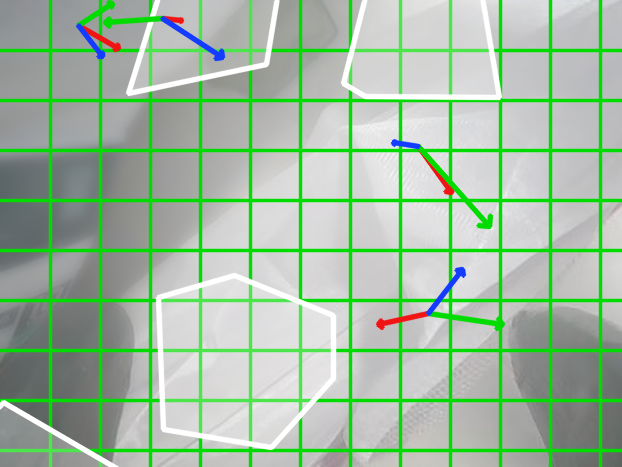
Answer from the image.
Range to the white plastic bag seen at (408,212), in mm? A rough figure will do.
281 millimetres
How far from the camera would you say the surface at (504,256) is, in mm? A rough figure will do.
268 millimetres
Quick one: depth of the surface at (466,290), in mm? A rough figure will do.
272 millimetres
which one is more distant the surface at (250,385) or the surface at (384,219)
the surface at (250,385)
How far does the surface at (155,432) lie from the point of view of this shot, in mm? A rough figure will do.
397 millimetres
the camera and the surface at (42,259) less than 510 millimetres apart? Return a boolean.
true
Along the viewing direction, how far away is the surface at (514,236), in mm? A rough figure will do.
268 millimetres
